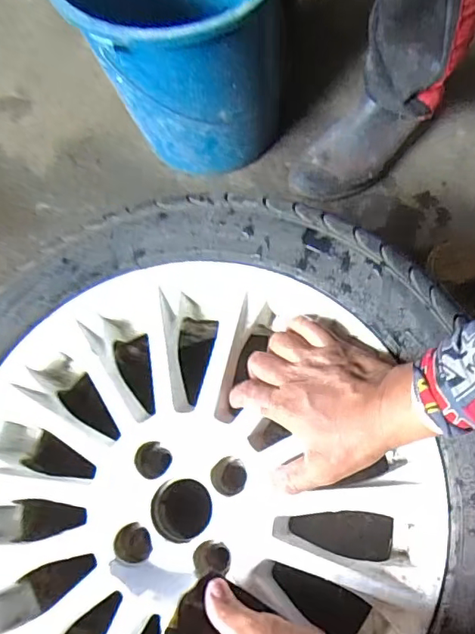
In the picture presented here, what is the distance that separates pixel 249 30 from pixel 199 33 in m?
0.071

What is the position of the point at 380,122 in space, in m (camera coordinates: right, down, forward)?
(0.215, -0.275, 0.789)

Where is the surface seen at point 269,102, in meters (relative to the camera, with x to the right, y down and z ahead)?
(0.055, -0.299, 0.811)

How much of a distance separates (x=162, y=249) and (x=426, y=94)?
1.349 ft

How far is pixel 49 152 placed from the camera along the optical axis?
0.979m

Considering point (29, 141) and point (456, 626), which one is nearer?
point (456, 626)

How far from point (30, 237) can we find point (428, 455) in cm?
73.5

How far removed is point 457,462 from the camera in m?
0.375

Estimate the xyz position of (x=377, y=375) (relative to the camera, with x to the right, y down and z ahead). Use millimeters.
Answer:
(109, 48, 392)

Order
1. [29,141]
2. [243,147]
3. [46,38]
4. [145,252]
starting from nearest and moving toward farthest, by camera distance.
1. [145,252]
2. [243,147]
3. [29,141]
4. [46,38]

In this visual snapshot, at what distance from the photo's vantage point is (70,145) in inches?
38.23

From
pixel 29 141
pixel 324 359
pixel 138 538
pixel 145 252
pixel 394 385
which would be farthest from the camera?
pixel 29 141

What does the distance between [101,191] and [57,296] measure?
16.91 inches

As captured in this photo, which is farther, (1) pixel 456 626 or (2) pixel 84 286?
(2) pixel 84 286

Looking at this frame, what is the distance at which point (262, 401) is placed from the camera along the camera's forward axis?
419 mm

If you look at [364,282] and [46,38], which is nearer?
[364,282]

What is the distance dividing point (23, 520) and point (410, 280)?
43.4 cm

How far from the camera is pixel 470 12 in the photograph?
1.801 feet

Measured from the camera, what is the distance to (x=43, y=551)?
1.571 feet

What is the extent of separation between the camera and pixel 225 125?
0.795 meters

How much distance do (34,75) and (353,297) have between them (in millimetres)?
866

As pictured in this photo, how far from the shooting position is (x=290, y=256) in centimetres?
47.0

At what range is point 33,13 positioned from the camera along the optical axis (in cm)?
117.1
